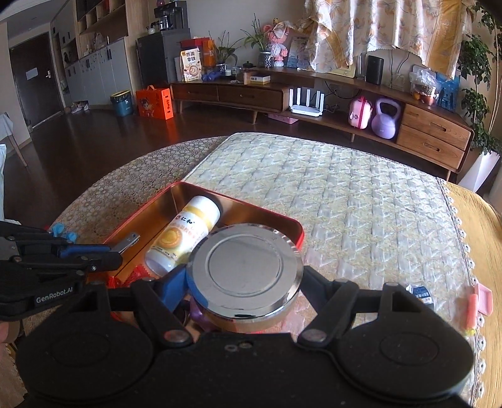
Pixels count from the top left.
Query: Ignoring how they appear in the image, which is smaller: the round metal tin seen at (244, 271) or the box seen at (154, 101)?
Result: The round metal tin.
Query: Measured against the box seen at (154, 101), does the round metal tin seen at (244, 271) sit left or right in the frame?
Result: Right.
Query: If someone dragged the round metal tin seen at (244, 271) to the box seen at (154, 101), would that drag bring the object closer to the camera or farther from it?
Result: Farther.
